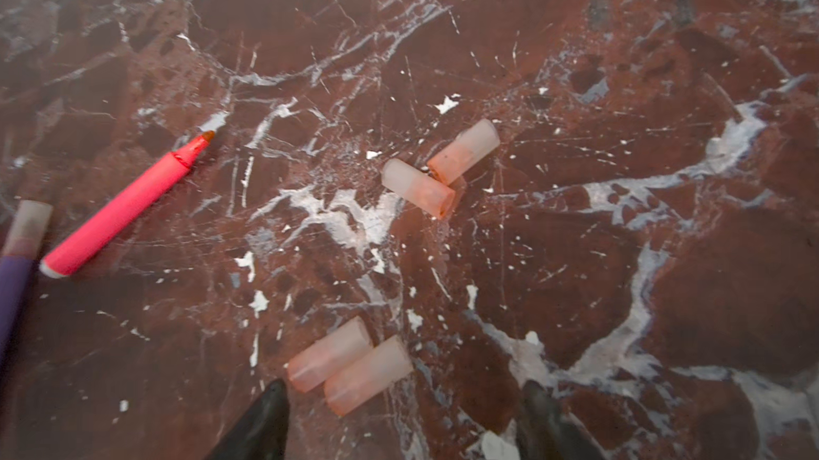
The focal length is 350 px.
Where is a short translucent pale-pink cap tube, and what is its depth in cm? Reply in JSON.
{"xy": [382, 368], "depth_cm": 14.6}
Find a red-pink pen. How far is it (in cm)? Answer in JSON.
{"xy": [144, 190], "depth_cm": 21.7}
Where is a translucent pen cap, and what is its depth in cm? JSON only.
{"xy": [25, 234], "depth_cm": 23.0}
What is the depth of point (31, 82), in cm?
31.3
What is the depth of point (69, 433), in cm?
18.1
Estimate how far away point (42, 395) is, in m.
0.19
